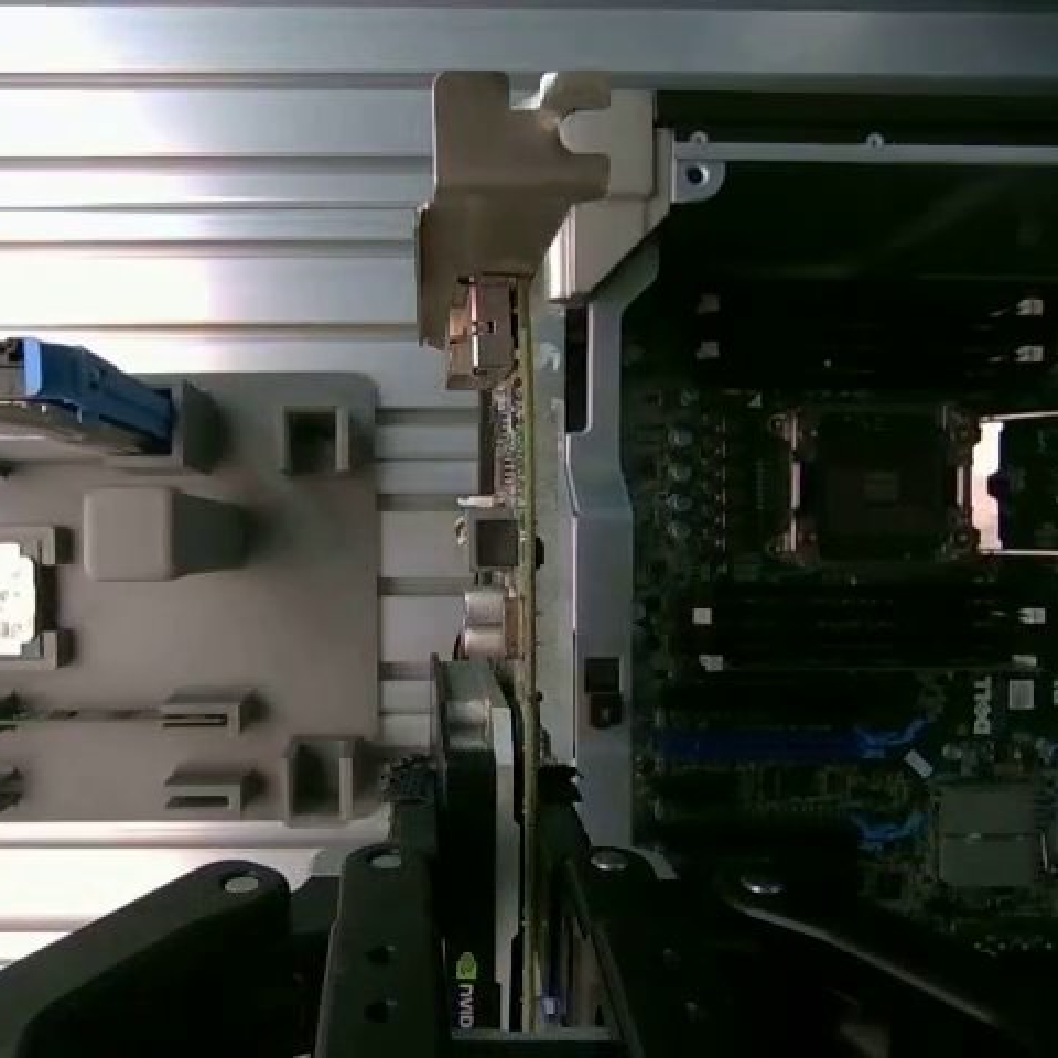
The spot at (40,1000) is 0.329 m above the table.
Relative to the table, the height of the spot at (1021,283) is 0.018 m.
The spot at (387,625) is 0.000 m above the table.
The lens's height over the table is 0.405 m.
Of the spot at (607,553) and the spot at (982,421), the spot at (982,421) is lower.
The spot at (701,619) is 0.032 m above the table.
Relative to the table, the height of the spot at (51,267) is 0.000 m.
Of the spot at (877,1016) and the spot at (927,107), the spot at (927,107) is lower.
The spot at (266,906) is 0.309 m above the table.
